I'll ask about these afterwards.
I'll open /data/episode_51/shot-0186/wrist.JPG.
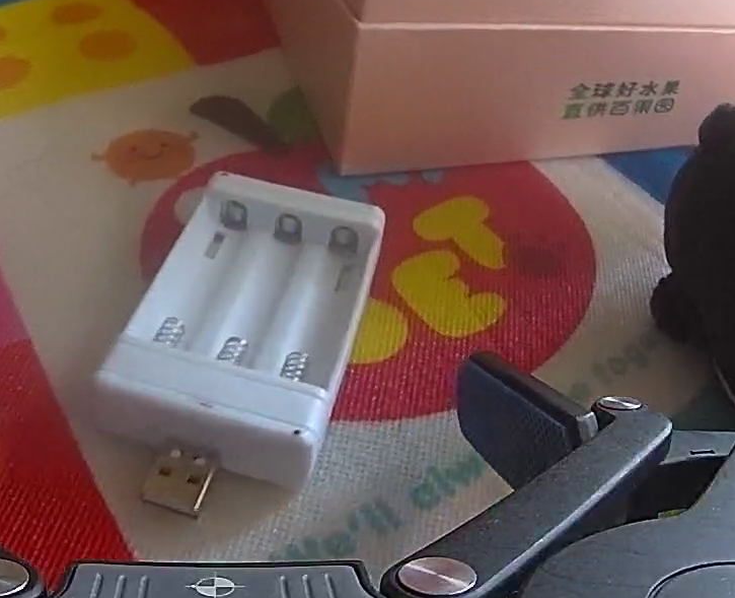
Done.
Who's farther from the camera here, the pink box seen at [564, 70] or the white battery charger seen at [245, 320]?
The pink box.
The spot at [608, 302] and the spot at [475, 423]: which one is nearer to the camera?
The spot at [475, 423].
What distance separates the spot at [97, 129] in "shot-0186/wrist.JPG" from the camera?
About 23.6 cm.
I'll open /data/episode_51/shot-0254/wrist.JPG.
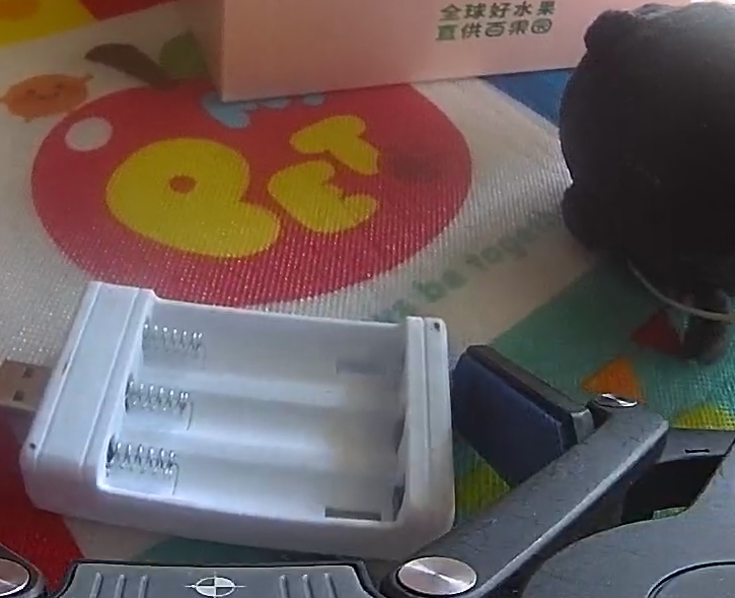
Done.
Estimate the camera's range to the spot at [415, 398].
About 13.7 cm.
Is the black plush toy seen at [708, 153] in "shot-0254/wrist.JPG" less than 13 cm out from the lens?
No.
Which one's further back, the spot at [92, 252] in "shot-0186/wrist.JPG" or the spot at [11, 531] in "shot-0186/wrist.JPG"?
The spot at [92, 252] in "shot-0186/wrist.JPG".
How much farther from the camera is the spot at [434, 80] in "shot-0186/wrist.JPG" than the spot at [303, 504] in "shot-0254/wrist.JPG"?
8.6 cm.
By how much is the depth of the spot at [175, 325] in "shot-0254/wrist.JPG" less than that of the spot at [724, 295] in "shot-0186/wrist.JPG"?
3.4 cm.
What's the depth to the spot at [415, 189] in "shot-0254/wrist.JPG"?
About 21.9 cm.
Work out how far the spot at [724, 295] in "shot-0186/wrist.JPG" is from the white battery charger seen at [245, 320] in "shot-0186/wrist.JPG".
About 12.0 cm.
